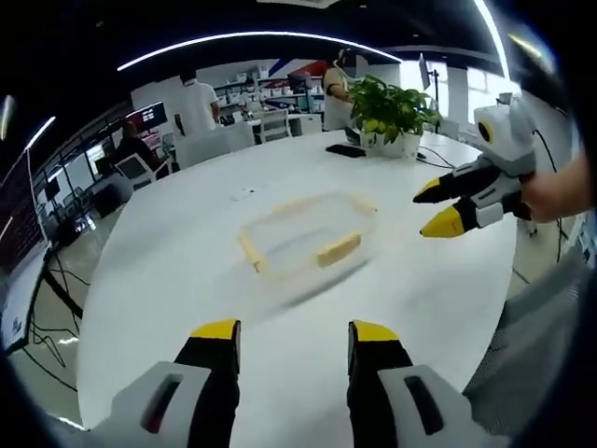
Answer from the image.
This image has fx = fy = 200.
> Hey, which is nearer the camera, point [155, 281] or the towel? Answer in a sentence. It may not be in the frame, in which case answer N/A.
N/A
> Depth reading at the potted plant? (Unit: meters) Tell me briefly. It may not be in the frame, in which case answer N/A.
Depth: 0.551 metres.
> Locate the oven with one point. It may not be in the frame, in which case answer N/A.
N/A
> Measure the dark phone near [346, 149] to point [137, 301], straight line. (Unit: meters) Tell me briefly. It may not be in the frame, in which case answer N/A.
About 0.820 metres apart.
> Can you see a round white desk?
Yep.
